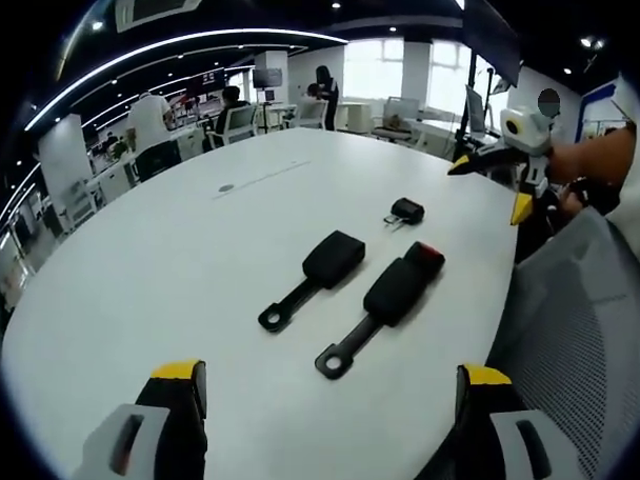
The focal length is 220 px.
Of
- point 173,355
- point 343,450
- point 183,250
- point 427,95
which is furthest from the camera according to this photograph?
point 427,95

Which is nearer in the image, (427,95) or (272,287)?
(272,287)

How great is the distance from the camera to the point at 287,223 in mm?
357

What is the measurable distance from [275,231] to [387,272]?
185mm

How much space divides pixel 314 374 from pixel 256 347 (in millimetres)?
63

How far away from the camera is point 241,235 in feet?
1.11

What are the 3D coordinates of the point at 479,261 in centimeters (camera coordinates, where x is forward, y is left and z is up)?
(27.8, -24.4, -2.8)

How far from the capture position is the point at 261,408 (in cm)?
14.5

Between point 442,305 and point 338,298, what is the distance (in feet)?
0.41

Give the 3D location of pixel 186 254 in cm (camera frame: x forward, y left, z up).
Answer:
(30.7, 21.0, -1.8)

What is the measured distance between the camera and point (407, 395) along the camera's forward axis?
0.493 feet

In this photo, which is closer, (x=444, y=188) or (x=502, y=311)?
(x=502, y=311)

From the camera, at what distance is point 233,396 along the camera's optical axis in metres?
0.15

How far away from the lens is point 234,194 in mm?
460

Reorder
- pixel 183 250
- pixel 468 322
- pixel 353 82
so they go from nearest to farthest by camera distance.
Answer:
pixel 468 322 < pixel 183 250 < pixel 353 82

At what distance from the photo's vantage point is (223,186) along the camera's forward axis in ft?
1.63

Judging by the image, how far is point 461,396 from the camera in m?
0.07

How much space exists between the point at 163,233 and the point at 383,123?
10.142 feet

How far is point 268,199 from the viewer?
1.397 ft

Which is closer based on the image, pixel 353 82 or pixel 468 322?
pixel 468 322

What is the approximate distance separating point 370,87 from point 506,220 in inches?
195.21

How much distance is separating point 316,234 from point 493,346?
28.7cm

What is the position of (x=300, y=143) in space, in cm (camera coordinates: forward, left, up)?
(76.9, 7.4, 35.7)
